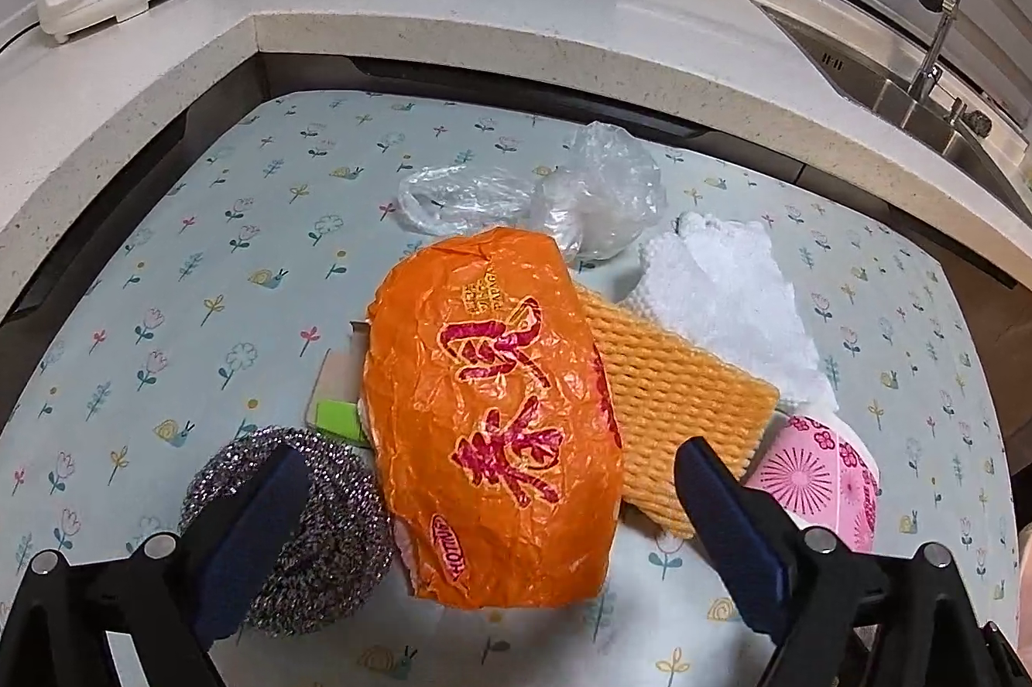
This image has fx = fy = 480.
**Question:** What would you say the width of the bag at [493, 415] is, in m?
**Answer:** 0.083m.

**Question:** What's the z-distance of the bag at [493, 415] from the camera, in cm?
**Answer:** 15.0cm.

